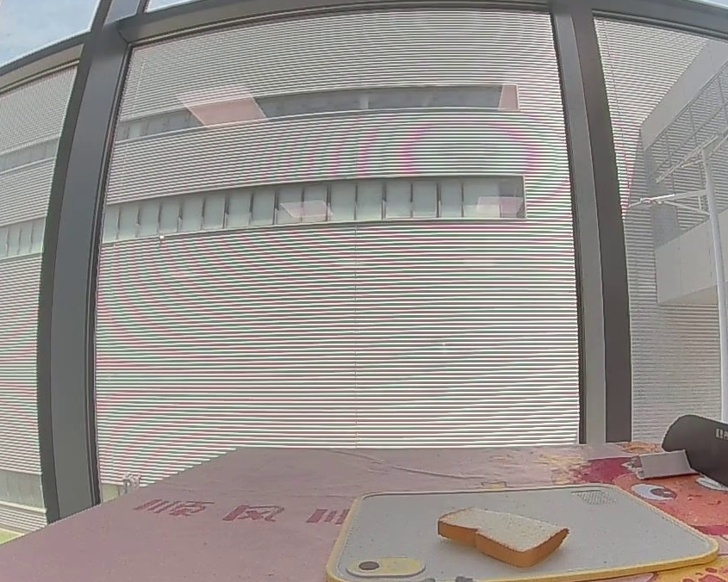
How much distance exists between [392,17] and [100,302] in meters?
1.207

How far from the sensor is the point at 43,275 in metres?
1.172

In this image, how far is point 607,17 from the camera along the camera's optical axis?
1.148 meters

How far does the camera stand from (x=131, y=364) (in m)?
1.241

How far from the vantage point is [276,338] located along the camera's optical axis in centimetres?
116.2

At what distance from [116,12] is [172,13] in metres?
0.224

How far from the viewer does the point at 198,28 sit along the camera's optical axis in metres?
1.391

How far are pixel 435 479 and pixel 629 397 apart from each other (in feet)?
2.191

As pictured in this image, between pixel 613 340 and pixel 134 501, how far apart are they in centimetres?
97.0

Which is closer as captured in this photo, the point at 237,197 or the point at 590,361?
the point at 590,361

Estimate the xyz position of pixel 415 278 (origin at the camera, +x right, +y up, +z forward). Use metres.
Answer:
(0.127, 0.032, 1.124)

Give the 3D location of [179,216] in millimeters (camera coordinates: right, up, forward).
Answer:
(-531, 221, 1284)

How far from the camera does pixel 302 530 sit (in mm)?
327

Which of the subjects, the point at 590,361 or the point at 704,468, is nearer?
the point at 704,468

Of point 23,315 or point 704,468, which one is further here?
point 23,315

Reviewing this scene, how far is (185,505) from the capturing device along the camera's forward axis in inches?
15.48

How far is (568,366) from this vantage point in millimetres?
1019

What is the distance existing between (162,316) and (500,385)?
0.936 metres

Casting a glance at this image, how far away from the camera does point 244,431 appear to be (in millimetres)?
1140

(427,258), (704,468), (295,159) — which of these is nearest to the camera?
(704,468)

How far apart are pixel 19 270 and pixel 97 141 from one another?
0.488 m

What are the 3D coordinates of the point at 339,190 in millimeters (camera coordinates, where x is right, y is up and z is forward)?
(-68, 264, 1199)

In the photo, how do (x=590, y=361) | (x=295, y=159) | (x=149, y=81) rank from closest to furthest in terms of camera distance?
1. (x=590, y=361)
2. (x=295, y=159)
3. (x=149, y=81)
